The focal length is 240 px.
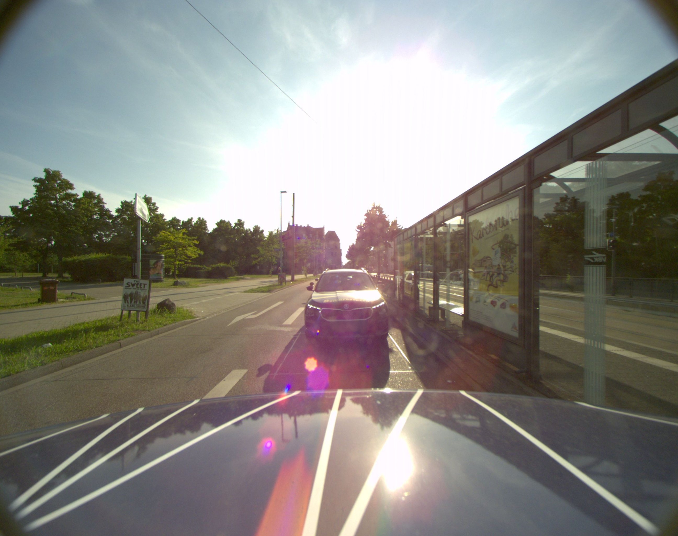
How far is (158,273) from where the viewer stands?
21642 millimetres

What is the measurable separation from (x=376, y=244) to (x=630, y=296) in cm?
1334

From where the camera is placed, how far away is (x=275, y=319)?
815 centimetres

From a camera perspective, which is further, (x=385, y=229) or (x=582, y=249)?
(x=582, y=249)

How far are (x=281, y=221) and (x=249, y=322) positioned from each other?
15758mm

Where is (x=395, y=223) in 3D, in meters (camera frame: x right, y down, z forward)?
(3.85, -3.29, 16.57)

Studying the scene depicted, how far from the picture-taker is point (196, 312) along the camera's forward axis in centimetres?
927

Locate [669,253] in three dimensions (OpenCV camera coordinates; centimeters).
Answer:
(3008, -158, 2177)

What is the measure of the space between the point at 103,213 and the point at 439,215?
52.8 metres

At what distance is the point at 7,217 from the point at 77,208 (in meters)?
6.66

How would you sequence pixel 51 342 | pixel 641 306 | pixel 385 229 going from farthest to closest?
1. pixel 385 229
2. pixel 641 306
3. pixel 51 342

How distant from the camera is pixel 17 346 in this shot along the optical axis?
4655 mm

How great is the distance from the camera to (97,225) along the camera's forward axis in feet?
112

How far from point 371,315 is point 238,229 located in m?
57.4

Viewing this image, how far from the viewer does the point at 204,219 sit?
4927cm

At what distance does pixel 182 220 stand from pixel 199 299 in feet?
135

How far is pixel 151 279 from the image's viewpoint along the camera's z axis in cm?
2127

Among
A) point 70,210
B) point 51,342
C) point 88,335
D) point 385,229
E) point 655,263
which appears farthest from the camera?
point 70,210

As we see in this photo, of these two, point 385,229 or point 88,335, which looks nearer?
point 88,335

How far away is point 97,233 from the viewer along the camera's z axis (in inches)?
1334

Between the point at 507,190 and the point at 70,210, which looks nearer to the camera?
the point at 507,190

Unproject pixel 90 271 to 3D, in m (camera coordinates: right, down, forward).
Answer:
(-23.29, 0.05, 22.21)

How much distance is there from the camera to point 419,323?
6.37m
